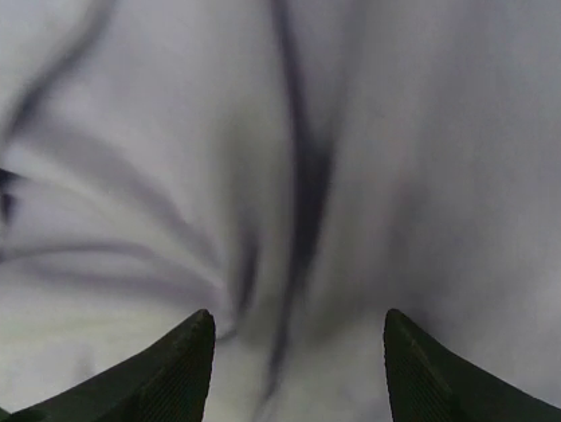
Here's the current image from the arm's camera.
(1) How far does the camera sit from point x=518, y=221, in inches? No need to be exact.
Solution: About 5in
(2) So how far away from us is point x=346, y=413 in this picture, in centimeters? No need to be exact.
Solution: About 18cm
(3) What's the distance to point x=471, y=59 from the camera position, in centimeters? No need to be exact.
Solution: About 12cm
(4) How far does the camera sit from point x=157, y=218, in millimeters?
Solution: About 175mm
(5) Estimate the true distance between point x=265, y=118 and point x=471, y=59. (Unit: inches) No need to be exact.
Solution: About 2in
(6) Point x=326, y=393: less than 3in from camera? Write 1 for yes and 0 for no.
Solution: 0
